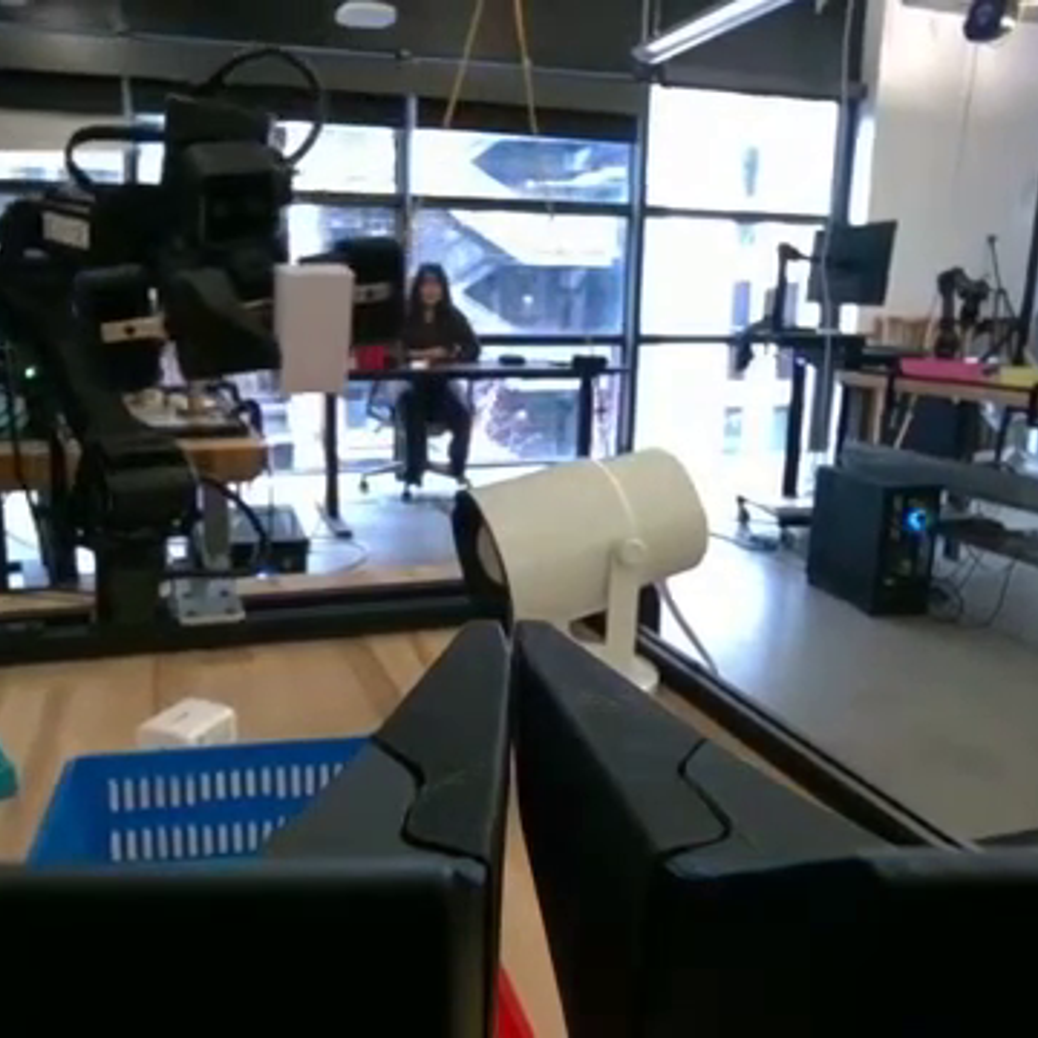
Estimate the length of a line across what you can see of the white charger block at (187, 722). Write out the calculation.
True span ≈ 5.2 cm
Edge pixels: (141, 725), (233, 720)
Span in pixels = sqrt((233 - 141)^2 + (725 - 720)^2) = 92 px
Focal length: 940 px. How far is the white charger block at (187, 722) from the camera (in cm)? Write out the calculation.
Distance from the camera = focal length * true span / span in pixels = 940 * 5.2 / 92 = 53.1 cm
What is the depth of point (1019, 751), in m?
2.319
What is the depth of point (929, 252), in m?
4.324
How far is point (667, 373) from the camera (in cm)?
466.0
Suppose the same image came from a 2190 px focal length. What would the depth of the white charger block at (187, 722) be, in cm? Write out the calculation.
Distance from the camera = focal length * true span / span in pixels = 2190 * 5.2 / 92 = 123.8 cm
